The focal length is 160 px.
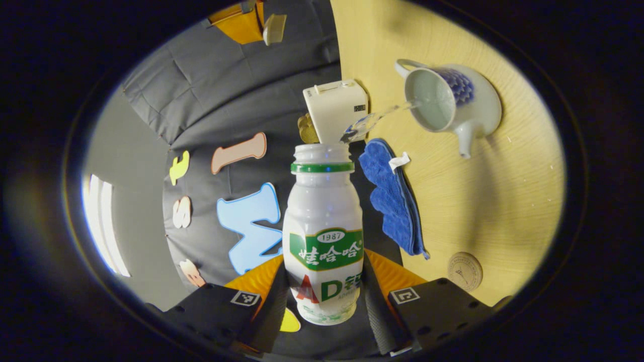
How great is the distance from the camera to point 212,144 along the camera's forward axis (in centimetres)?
70.7

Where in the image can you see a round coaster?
[465, 272]

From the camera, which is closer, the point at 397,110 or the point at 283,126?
the point at 397,110

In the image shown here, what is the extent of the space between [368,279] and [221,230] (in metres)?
0.692

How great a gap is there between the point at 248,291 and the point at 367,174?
0.418 meters

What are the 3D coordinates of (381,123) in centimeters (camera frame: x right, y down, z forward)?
(14.5, -16.8, 35.7)

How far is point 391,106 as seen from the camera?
26.7cm

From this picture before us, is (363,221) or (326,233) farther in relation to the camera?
(363,221)

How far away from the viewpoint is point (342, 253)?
0.087 meters

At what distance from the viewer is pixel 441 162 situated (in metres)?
0.185

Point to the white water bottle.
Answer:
(323,227)

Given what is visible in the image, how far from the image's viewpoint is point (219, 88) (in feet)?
1.662

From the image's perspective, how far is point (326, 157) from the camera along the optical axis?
3.62 inches

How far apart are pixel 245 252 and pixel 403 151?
0.651 meters

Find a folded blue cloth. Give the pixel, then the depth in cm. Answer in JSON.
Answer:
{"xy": [394, 201], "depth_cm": 31.4}

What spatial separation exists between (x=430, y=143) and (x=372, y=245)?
0.396m

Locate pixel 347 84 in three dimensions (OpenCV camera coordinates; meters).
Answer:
(0.064, -0.291, 0.341)

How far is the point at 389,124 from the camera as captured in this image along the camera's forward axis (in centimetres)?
31.2

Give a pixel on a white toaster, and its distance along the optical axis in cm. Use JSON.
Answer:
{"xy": [335, 108], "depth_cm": 36.0}

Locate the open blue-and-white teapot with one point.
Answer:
(453, 105)

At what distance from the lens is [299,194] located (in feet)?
0.310

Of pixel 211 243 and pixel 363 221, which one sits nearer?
pixel 363 221

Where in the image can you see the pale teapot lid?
(274, 27)
